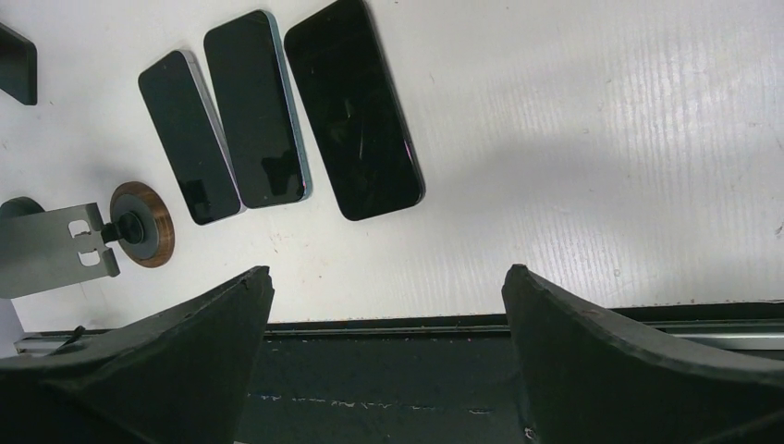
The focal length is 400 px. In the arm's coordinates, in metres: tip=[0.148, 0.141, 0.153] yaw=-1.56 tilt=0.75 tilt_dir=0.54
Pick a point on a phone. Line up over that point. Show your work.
Phone: at (333, 51)
Where the gripper would land: (478, 204)
Offset right in the picture ≈ -0.106 m
Offset up in the picture ≈ 0.104 m
Picture right, in the arm's axes = (cos(yaw), sin(yaw)) = (cos(-1.56), sin(-1.56)) = (0.011, -1.000)
Picture up, in the arm's axes = (-sin(yaw), cos(yaw)) = (1.000, 0.011)
Move = offset right × picture right + offset up × picture up = -0.106 × (0.011, -1.000) + 0.104 × (1.000, 0.011) = (0.103, 0.107) m
New position = tip + move = (0.148, 0.141) + (0.103, 0.107) = (0.251, 0.248) m
Distance to move = √(0.103² + 0.107²) = 0.149 m
Lined up already (within 0.02 m)? 0.149 ≥ 0.02, so no
